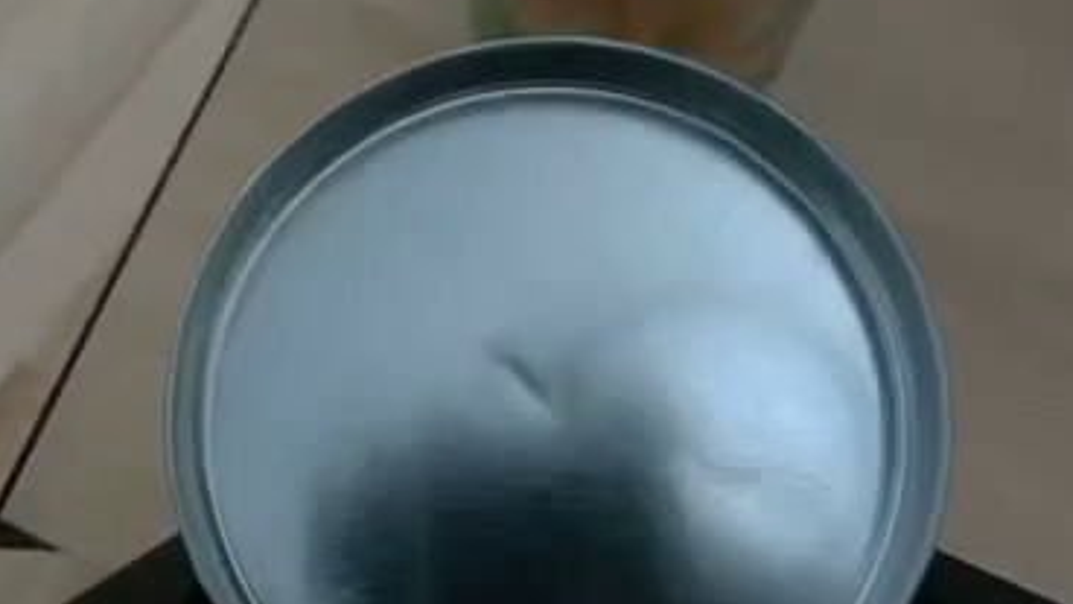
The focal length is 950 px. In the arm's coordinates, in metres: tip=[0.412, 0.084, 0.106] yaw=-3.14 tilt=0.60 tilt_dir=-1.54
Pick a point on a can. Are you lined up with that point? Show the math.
Can: pixel (558, 401)
Spot straight below the gripper: (551, 558)
Offset right in the image ≈ -0.001 m
Offset up in the image ≈ 0.012 m
Image right, in the arm's axes = (cos(yaw), sin(yaw)) = (cos(-3.14), sin(-3.14)) = (-1.000, -0.002)
Image up, in the arm's axes = (-sin(yaw), cos(yaw)) = (0.002, -1.000)
Move = offset right · image right + offset up · image up = -0.001 · (-1.000, -0.002) + 0.012 · (0.002, -1.000) = (0.001, -0.012) m
Target = tip + move = (0.412, 0.084) + (0.001, -0.012) = (0.413, 0.072) m
Length of the move = √(0.001² + (-0.012)²) = 0.012 m
Lined up (within 0.02 m)? 0.012 < 0.02, so yes
